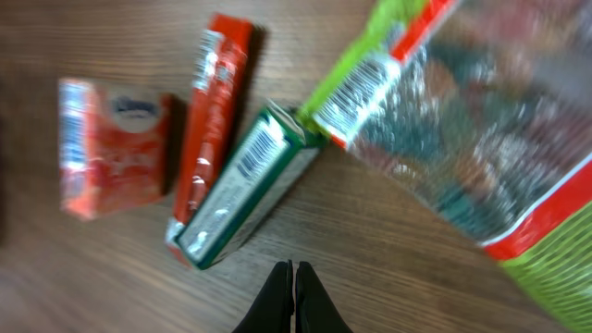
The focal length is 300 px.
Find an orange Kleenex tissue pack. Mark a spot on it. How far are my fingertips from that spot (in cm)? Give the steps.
Where the fingertips would meet: at (292, 275), depth: about 9.5 cm
Orange Kleenex tissue pack: at (114, 115), depth: about 15.7 cm
Forward = object depth - fingertip depth = 15.7 - 9.5 = 6.2 cm
Right of the fingertips: about -9.4 cm
Down from the fingertips: about -6.1 cm
Straight-line distance = sqrt(forward^2 + right^2 + down^2) = sqrt(6.2^2 + (-9.4)^2 + (-6.1)^2) = 12.8 cm
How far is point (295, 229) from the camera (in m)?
0.169
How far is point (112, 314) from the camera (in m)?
0.254
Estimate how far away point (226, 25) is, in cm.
16.3
